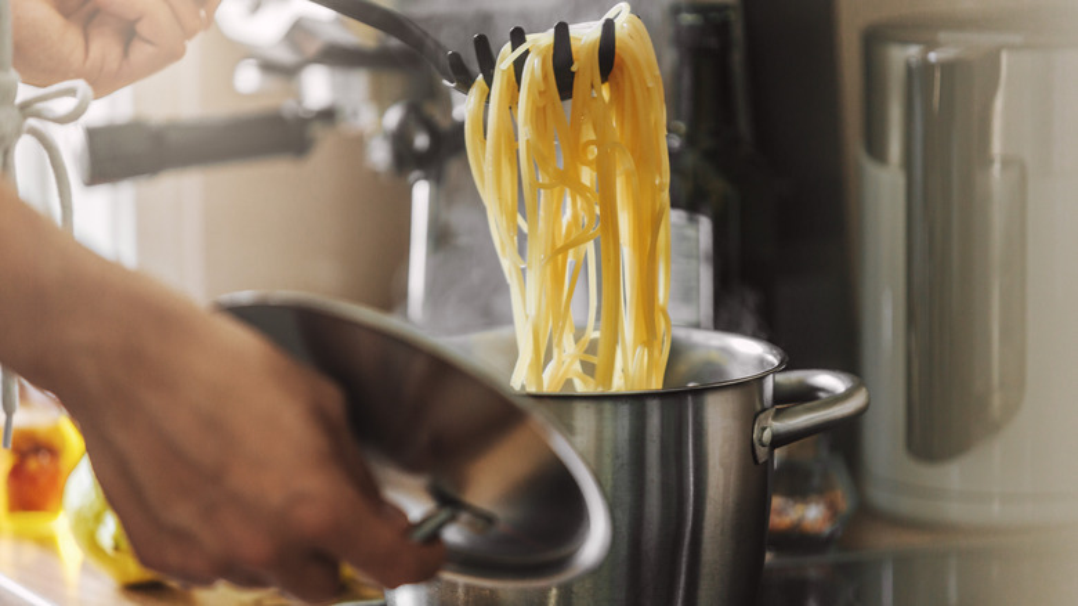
Does the metal lid @ (448, 442) fall at a range of less than 400 millimetres from the camera? Yes or no?

no

In this picture, how far from the camera is the pot handle @ (809, 408)? In millimeters, please.

845

Work out whether the point at (651, 407) or the point at (724, 28) is the more distant one.

point at (724, 28)

